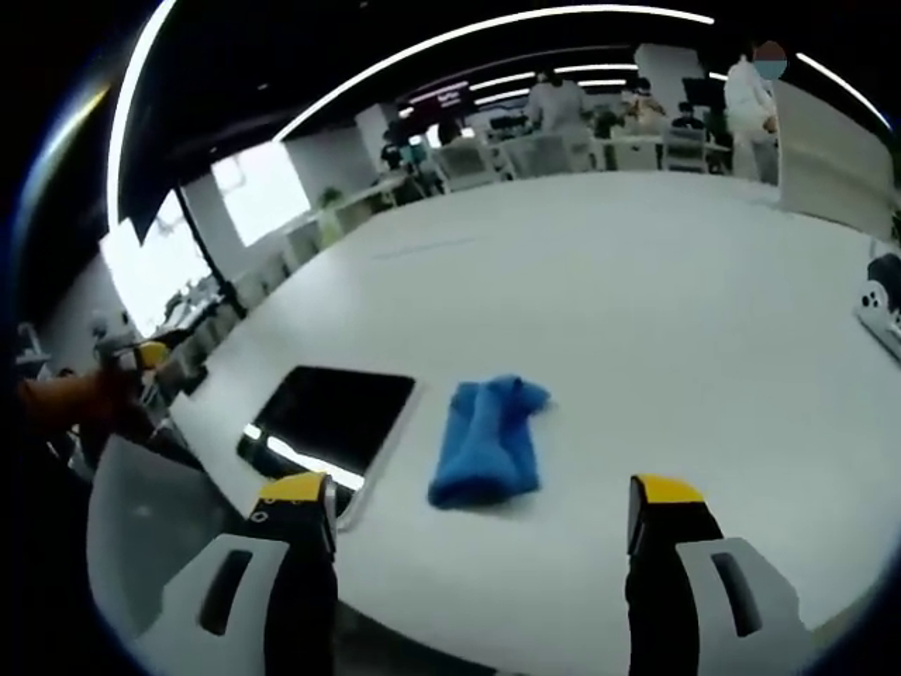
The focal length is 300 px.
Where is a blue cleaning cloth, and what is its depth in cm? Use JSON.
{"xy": [486, 464], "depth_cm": 16.0}
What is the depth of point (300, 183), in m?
4.427
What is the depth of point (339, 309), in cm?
49.8
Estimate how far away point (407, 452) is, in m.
0.227
